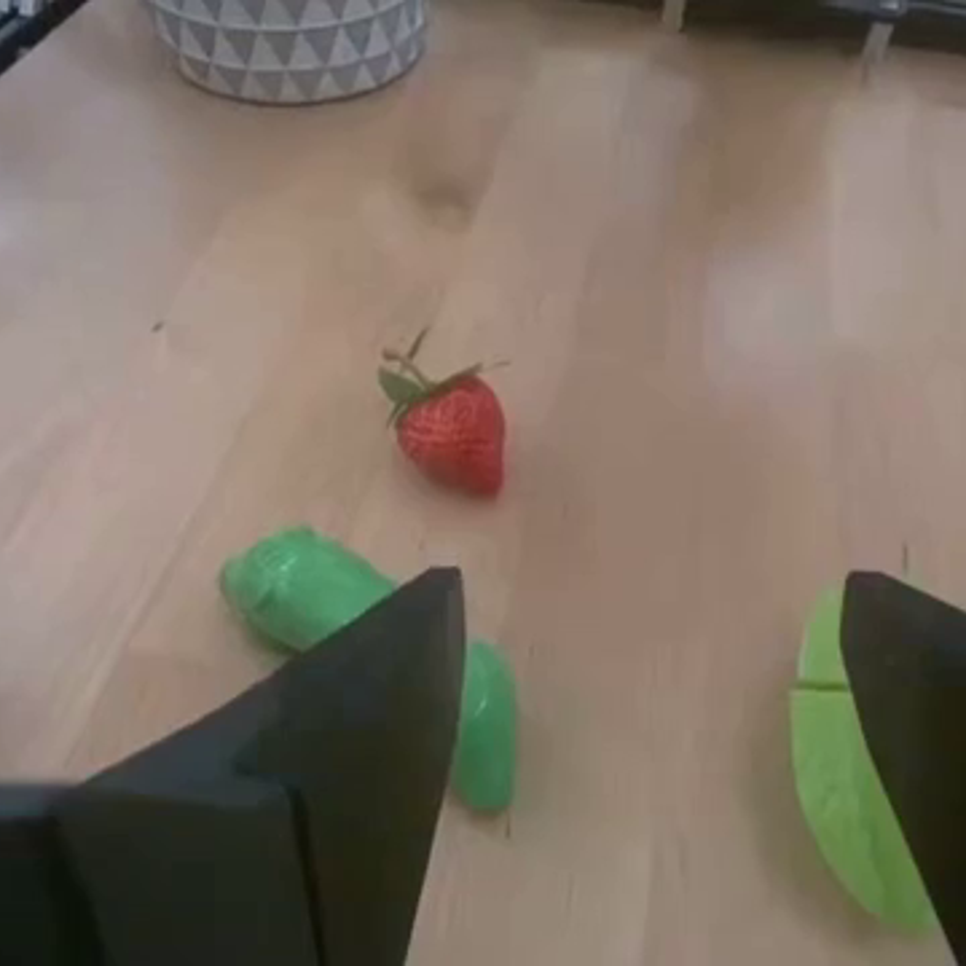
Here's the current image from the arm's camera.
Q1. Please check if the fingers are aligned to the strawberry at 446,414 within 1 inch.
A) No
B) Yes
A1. A

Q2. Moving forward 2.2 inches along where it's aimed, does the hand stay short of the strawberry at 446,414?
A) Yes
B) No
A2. A

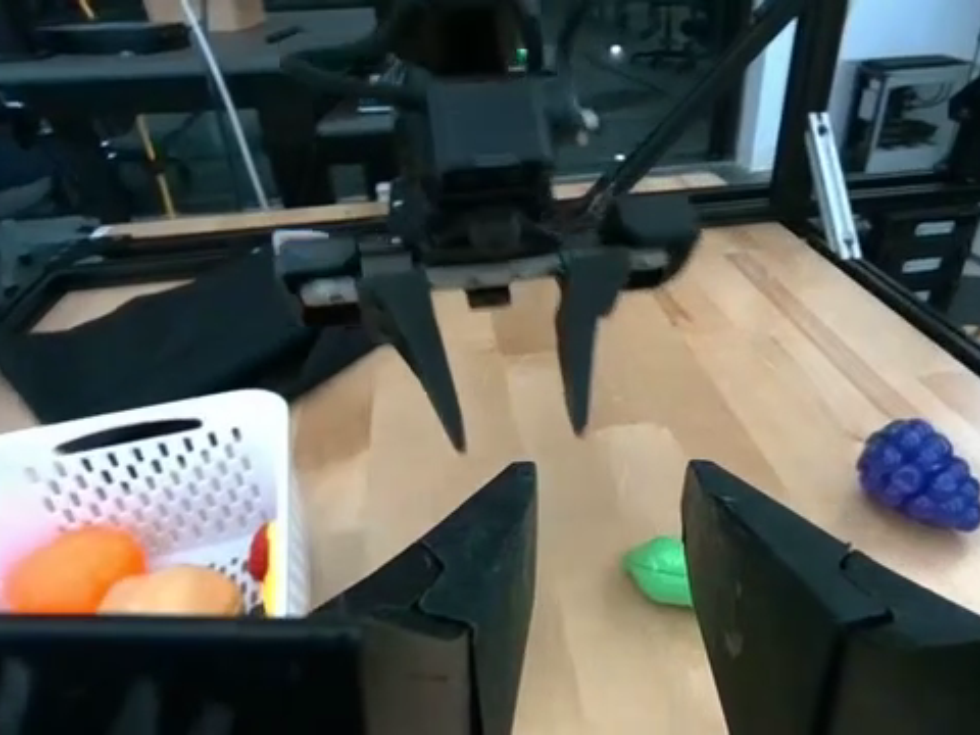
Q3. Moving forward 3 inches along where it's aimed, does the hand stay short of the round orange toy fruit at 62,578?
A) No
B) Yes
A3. B

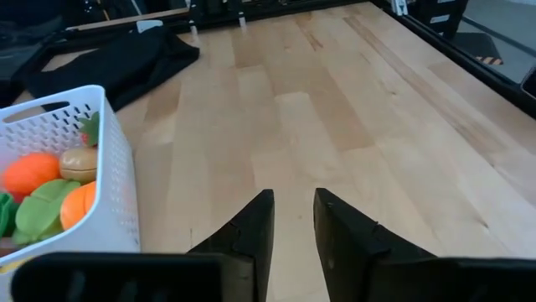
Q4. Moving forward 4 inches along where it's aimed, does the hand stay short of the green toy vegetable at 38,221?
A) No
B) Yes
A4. A

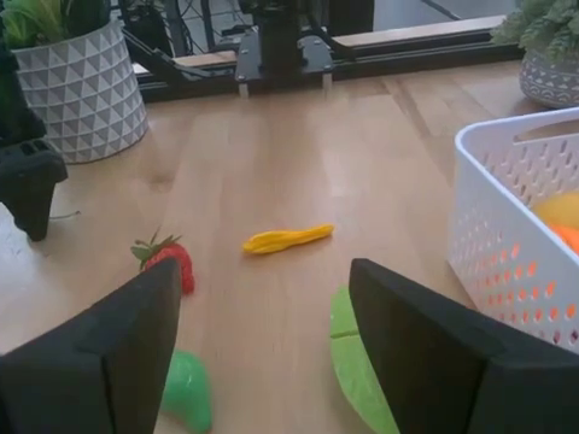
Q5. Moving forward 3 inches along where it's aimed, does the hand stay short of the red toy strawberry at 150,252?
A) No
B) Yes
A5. B

